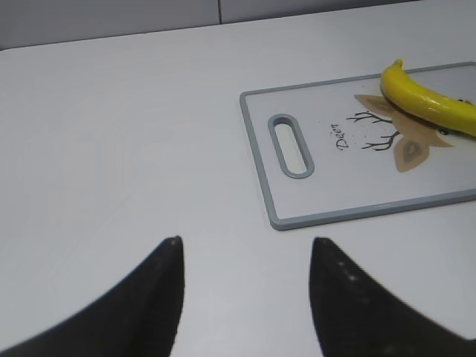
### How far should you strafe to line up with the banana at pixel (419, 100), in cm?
right 21.5

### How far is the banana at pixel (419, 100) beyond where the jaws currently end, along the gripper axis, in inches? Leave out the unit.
13.7

